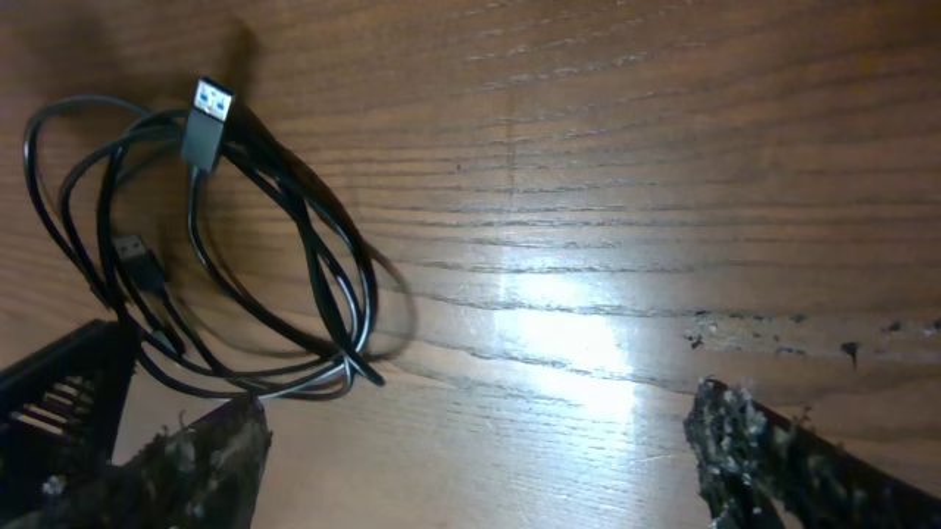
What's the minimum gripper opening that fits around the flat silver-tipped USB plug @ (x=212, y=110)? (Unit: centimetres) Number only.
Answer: 1.5
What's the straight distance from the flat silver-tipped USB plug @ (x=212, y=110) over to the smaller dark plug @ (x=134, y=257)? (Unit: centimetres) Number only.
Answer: 13.6
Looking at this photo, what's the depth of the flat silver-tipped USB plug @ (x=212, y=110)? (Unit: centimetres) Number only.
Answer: 18.1
